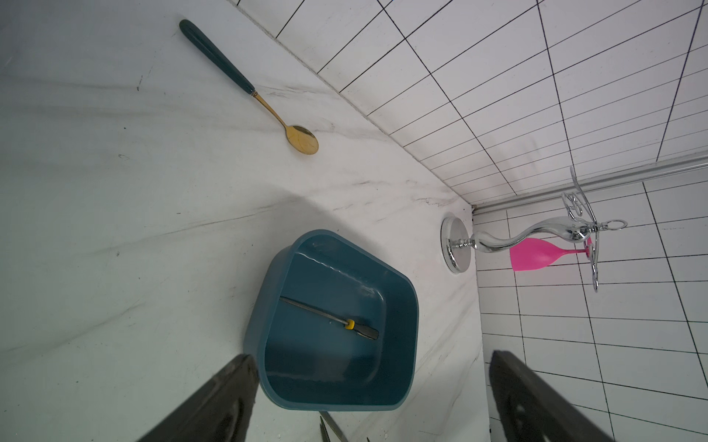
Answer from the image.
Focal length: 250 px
Right now, the green handle at (188, 28) is 358 mm from the gripper tips.
Right now, the spoon at (301, 137) is 324 mm from the gripper tips.
